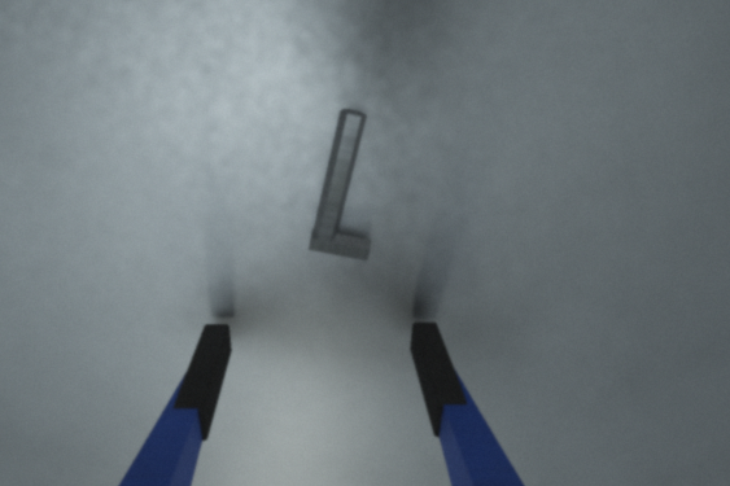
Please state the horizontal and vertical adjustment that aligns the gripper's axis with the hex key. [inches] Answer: right: 0.2 inches and up: 1.9 inches
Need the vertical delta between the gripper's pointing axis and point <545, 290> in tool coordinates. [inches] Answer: up: 0.5 inches
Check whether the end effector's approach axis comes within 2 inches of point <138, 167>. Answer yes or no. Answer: no
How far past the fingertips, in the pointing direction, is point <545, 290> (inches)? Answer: approx. 0.2 inches
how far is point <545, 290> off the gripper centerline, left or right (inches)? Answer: right: 2.8 inches
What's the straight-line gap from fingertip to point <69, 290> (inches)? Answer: approx. 3.1 inches
